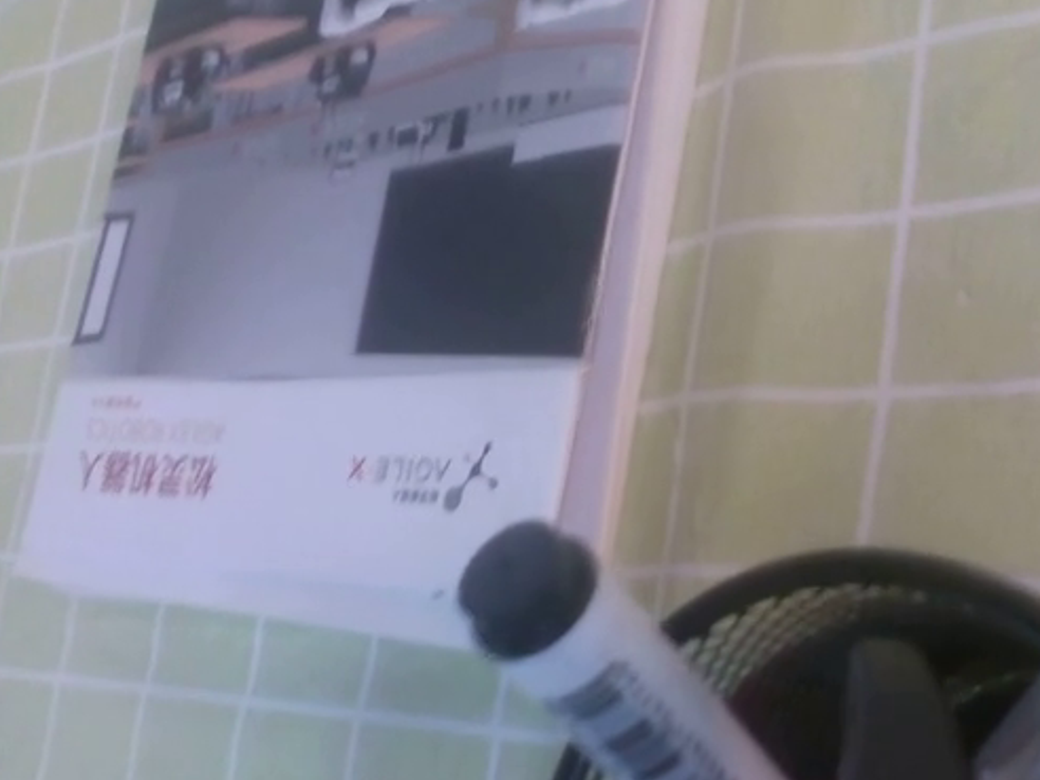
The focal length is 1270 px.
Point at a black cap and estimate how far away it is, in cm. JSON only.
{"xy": [527, 584], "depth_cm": 13.4}
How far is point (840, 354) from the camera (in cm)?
27.8
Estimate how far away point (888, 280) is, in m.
0.275
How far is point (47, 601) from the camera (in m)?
0.439
